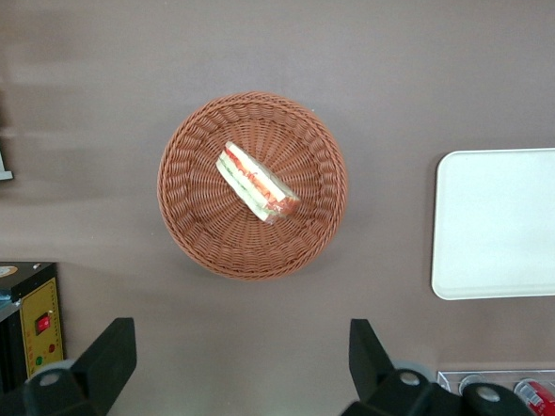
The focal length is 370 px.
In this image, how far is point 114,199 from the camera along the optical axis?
2.012ft

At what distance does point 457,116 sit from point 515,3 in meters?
0.19

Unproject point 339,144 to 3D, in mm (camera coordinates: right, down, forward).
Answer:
(102, -106, 610)

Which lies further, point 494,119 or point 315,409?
point 315,409

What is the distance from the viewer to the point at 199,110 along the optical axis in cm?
53.6

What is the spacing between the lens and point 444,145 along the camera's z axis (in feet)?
2.02

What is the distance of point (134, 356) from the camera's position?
15.1 centimetres

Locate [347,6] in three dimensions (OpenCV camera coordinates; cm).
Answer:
(11.0, -31.7, 57.1)

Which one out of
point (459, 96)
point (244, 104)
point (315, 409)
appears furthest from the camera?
point (315, 409)

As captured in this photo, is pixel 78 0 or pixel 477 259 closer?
pixel 78 0

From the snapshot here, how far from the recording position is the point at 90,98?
22.93 inches

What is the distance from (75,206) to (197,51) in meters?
0.33

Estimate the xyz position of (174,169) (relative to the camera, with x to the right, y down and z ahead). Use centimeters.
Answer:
(-16.0, -5.9, 56.6)

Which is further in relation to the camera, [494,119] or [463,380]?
[463,380]

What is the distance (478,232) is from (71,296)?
729 millimetres

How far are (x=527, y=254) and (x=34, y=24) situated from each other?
0.91 m

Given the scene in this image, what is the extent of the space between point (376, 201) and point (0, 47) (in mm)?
655

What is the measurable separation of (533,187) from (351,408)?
69.7 centimetres

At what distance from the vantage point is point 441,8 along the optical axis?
57.6 centimetres

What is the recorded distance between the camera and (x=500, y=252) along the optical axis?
2.140 feet

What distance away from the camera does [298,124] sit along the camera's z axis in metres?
0.56

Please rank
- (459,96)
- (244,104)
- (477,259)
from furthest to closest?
(477,259) > (459,96) > (244,104)

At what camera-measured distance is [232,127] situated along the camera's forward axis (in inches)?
22.98
